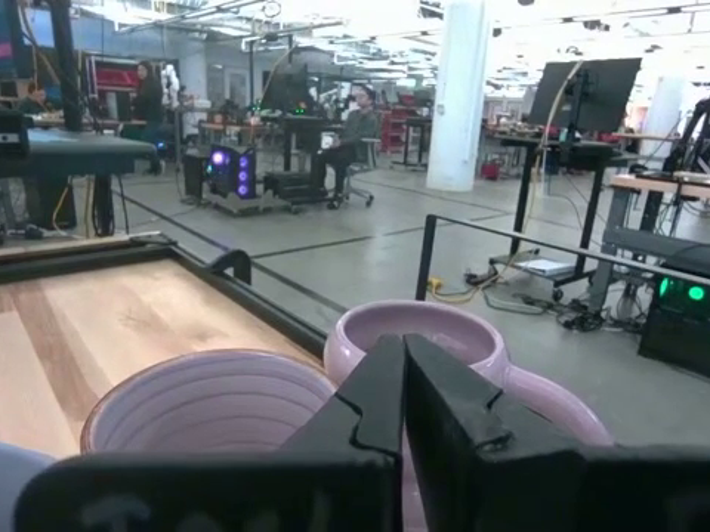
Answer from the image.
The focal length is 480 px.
### Am I right that the spot at pixel [306, 226] is closer to the camera than the spot at pixel [410, 269], or not? Return a boolean.
False

### Given the spot at pixel [666, 328] and the spot at pixel [151, 22], return the one closer to the camera. Answer in a sentence.
The spot at pixel [666, 328] and the spot at pixel [151, 22] differ in depth, and the closer of them is the spot at pixel [666, 328].

### how far past the spot at pixel [478, 330] is the spot at pixel [428, 129], depth-wise
(Unit: metres) Answer in a sentence.
Seen from the camera, the spot at pixel [428, 129] lies further off than the spot at pixel [478, 330] by about 5.60 meters.

### Where along the depth axis is the spot at pixel [28, 333], counting from the camera in metres? Answer in a sentence.
In camera coordinates, the spot at pixel [28, 333] has a depth of 0.51 meters.

### Give an estimate of the distance between the spot at pixel [151, 22] and the spot at pixel [478, 330]. (Unit: metres) Answer in a sentence.
Measured point to point, the spot at pixel [151, 22] and the spot at pixel [478, 330] are 5.85 meters apart.

